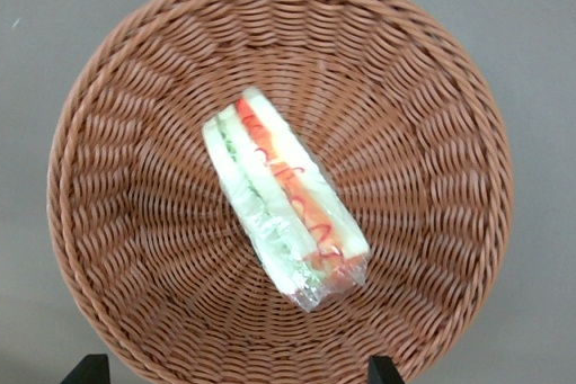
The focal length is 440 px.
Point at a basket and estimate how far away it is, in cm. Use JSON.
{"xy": [386, 98], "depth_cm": 30.1}
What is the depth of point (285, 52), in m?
0.297
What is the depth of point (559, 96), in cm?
30.6
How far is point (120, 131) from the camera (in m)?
0.298
